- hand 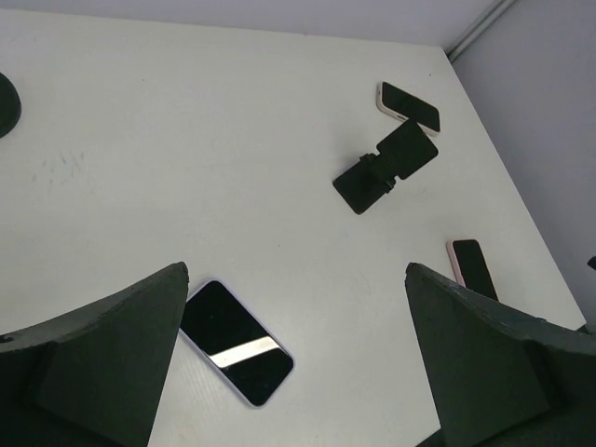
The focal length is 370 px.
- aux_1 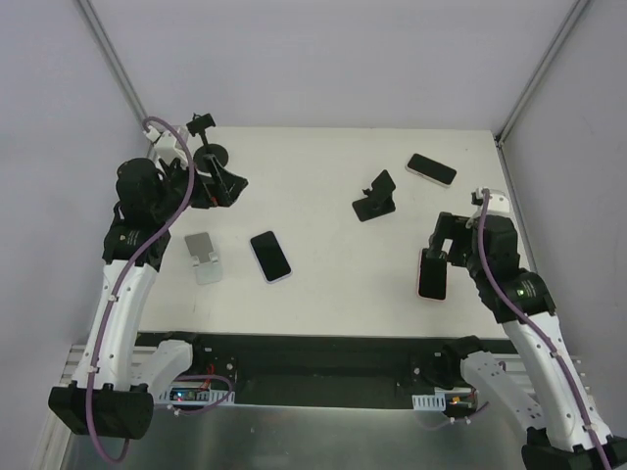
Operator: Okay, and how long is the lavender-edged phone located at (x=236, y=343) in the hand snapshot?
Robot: 147 mm, roughly.
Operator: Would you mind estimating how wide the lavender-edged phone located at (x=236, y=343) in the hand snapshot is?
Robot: I'd put it at 70 mm.
